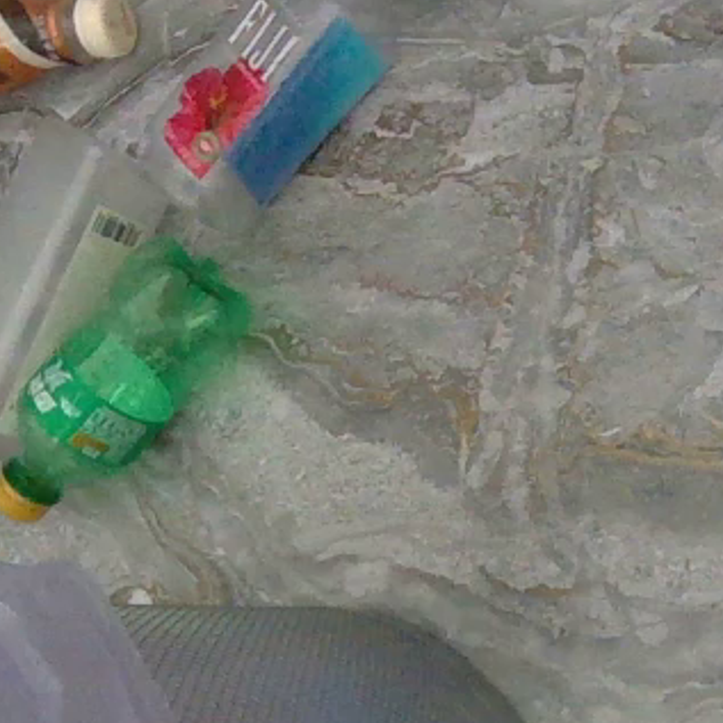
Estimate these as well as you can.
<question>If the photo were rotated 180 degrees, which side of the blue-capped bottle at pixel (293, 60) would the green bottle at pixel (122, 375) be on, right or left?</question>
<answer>right</answer>
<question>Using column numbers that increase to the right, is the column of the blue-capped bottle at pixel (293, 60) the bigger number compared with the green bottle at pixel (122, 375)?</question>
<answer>yes</answer>
